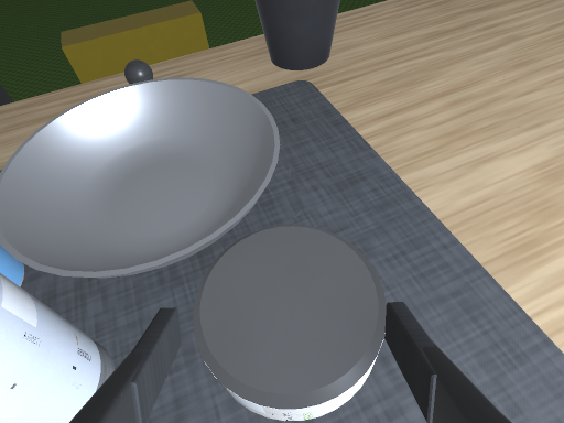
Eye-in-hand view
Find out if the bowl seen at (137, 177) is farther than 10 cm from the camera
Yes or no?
yes
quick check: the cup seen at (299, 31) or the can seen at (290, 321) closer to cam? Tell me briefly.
Looks like the can.
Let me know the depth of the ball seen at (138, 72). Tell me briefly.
The camera is 32.3 cm from the ball seen at (138, 72).
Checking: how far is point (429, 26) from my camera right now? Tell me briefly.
Around 37.8 cm.
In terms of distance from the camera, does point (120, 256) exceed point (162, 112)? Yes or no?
no
